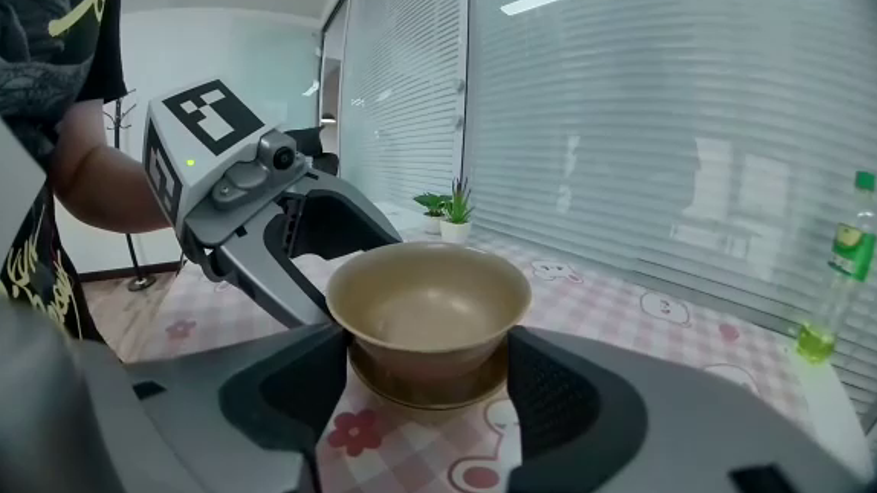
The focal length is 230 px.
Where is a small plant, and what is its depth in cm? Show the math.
Position in the image: (456, 209)
Endpoints: (458, 179), (458, 223)
Size in the image = 223 - 179 = 44 px
Actual size ≈ 9.1 cm
Distance from the camera = focal length × actual size / size in the image = 230 × 9.1 / 44 = 47.6 cm
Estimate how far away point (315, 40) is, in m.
1.85
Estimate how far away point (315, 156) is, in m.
1.05
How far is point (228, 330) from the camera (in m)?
0.18
